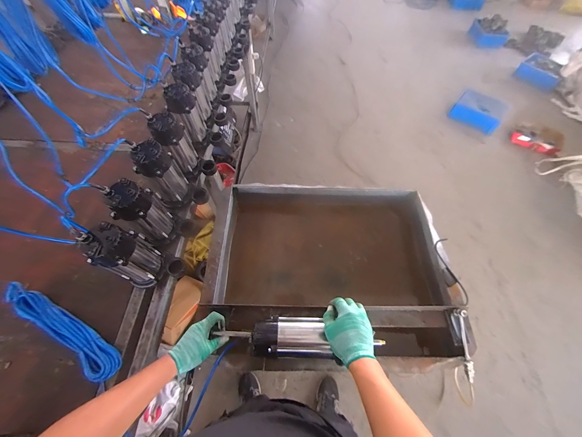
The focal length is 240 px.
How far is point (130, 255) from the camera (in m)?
0.590
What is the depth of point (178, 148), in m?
0.794
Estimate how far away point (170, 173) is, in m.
0.723
